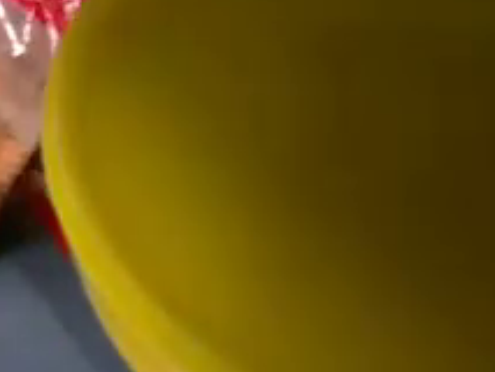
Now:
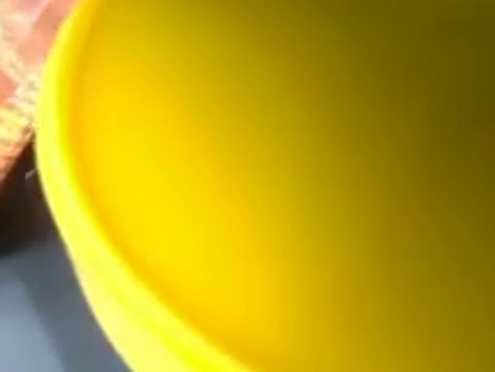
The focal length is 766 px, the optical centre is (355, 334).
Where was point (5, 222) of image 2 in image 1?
[7, 225]
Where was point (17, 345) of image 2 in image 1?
[24, 312]
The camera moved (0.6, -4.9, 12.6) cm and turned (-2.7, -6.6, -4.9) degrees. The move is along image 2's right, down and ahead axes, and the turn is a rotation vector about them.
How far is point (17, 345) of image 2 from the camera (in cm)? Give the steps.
Same point in image 1: (24, 312)
Lens distortion: small
With the camera's turn undone = (24, 312) rotated by (2.7, 6.6, 4.9) degrees = (128, 254)
Parallax in x = 128 - 17 = 111 px
Pixels from centre = 128 - 355 = -227 px
Depth = (focal length · move right - pixels from centre · move ahead) / parallax = (766 · 0.6 - (-227) · 12.6) / 111 = (459.6 - (-2860.2)) / 111 = 3319.8 / 111 = 29.9 cm
